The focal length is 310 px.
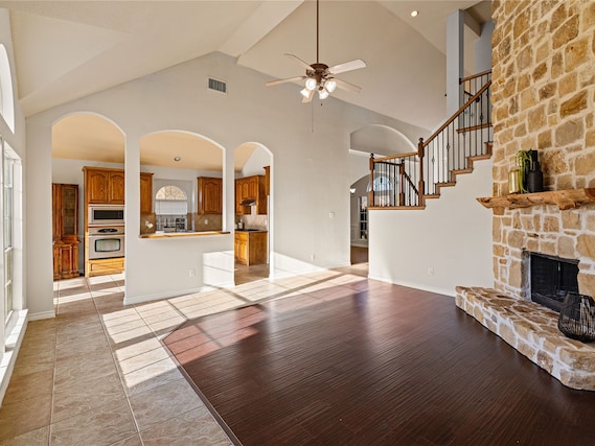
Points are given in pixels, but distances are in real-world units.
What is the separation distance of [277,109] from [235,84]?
42.1 inches

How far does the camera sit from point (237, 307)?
4.64 m

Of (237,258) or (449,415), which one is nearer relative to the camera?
(449,415)

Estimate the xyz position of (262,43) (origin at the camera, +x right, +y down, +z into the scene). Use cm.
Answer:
(-62, -320, 546)

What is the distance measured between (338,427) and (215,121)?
5.08 meters

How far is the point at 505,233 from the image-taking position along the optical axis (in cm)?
416

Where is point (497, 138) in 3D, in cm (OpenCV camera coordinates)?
(274, -116, 433)

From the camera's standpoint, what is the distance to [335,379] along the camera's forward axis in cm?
267

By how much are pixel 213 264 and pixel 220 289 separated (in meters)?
0.47

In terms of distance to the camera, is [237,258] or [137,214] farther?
[237,258]

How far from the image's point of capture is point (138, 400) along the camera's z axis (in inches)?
93.0

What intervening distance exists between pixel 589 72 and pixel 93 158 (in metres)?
8.62

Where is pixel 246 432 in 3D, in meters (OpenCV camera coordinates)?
(-0.34, 1.40, 2.03)

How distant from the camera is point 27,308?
388cm

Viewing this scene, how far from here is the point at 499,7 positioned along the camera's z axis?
425 cm

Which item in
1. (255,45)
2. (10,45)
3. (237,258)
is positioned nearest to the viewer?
(10,45)

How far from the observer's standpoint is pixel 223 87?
5.64 metres

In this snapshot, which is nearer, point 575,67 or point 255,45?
point 575,67

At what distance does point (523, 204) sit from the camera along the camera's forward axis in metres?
3.62

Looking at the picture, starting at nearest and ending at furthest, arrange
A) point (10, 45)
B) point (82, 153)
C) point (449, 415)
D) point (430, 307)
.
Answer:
point (449, 415)
point (10, 45)
point (430, 307)
point (82, 153)

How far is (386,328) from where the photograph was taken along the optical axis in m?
3.83

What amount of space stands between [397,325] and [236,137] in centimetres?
429

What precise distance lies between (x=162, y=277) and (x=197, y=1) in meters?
3.89
